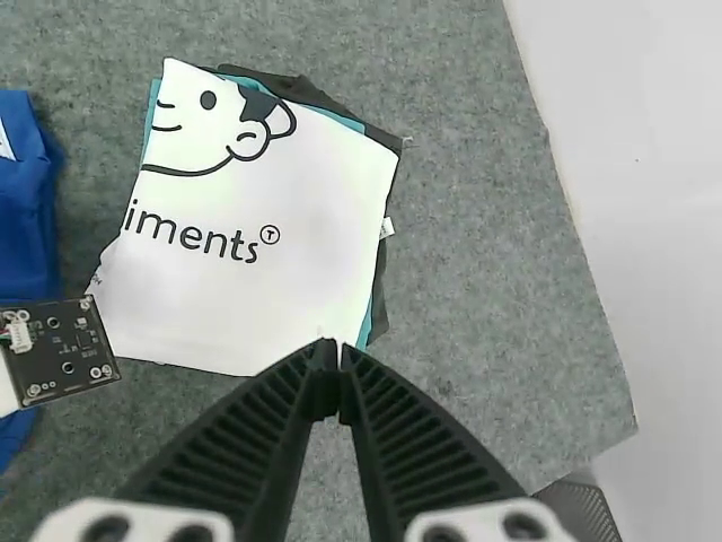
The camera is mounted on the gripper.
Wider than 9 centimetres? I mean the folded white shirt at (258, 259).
yes
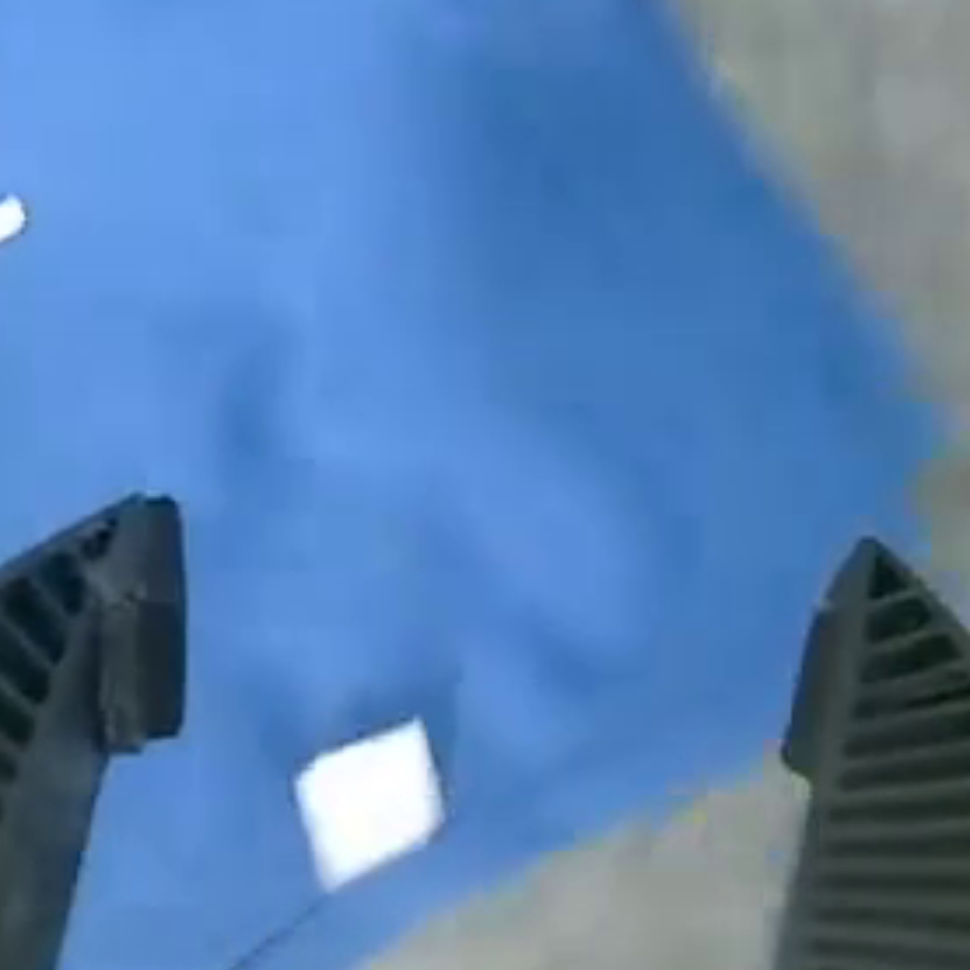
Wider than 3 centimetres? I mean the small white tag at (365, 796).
no
